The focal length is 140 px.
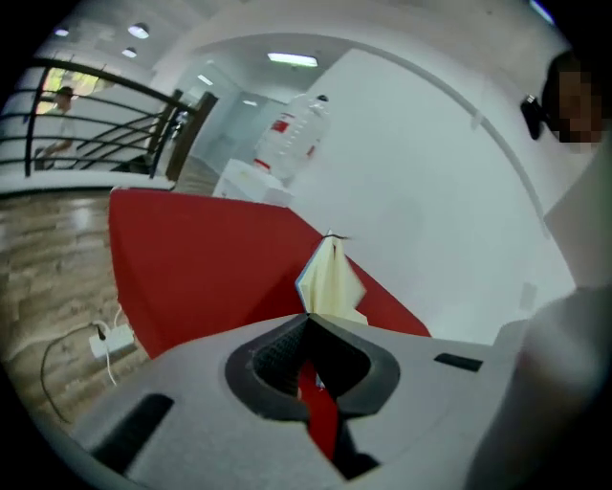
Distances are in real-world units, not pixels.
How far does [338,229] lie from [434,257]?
0.599 metres

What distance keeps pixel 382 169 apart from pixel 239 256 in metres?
0.811

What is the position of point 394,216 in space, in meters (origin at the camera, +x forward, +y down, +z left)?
(0.709, -0.151, -0.478)

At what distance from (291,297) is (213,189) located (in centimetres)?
296.3

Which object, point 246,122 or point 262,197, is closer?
point 262,197

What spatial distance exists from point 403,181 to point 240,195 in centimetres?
84.1

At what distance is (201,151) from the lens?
3.243m

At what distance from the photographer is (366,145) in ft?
2.233

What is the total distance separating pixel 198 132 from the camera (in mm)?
1215

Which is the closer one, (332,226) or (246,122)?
(332,226)

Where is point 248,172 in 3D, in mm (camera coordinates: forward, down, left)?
(593, -327, 267)

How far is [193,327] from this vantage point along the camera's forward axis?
111 mm

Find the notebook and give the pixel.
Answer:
[331,280]

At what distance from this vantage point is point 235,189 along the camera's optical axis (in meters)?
0.625

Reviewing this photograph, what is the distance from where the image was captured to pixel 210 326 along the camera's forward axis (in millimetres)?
124

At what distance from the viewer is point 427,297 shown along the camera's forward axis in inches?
27.87

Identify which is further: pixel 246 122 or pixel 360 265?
pixel 246 122

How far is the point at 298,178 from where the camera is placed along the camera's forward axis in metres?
0.817
